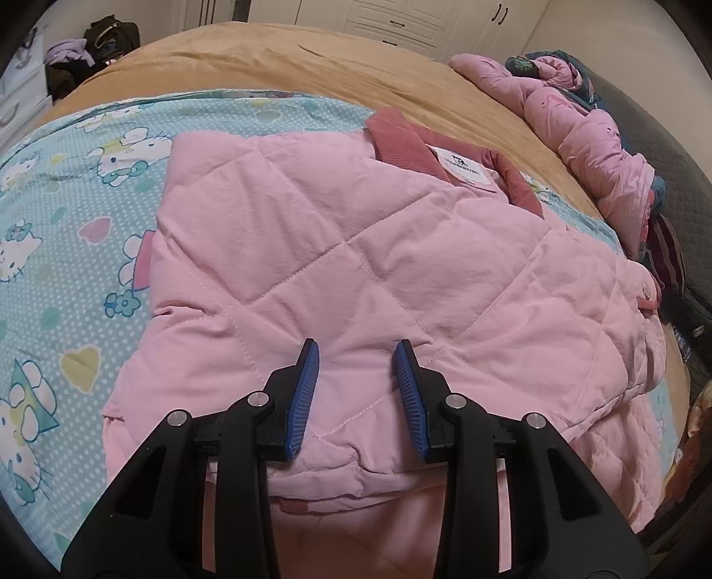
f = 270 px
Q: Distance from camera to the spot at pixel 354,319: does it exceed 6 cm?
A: yes
